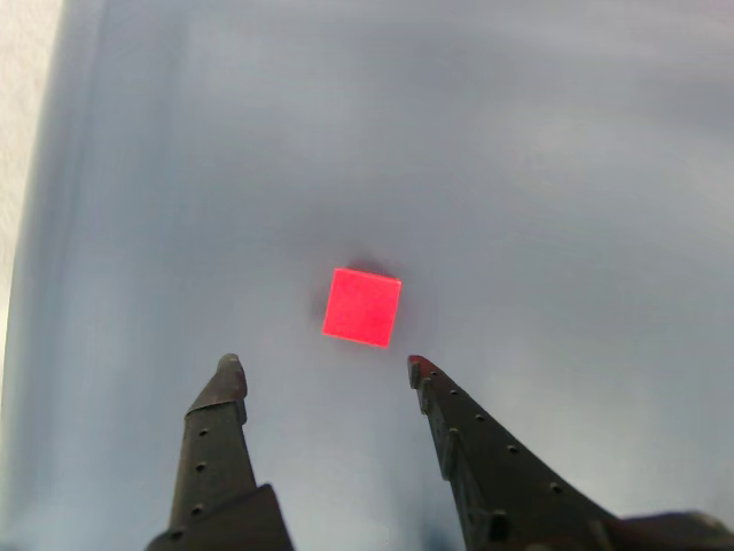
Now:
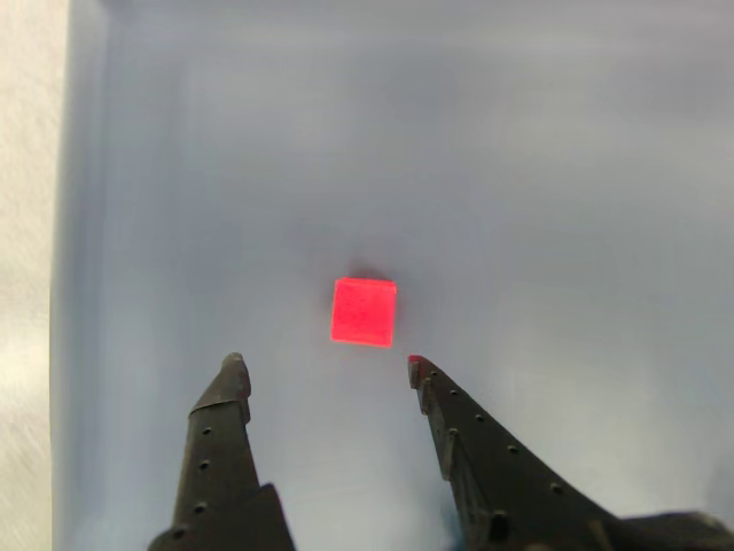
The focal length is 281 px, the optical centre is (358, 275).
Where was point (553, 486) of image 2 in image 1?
on the gripper
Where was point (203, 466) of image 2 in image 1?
on the gripper
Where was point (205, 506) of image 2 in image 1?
on the gripper
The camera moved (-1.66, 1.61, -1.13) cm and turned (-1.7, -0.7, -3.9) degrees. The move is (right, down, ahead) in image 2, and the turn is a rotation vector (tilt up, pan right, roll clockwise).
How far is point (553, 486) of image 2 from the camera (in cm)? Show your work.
Match in image 1: it moves with the camera, so can't triangulate
Depth ~ 6.3 cm
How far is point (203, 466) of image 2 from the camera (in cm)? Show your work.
Match in image 1: it moves with the camera, so can't triangulate
Depth ~ 7.1 cm
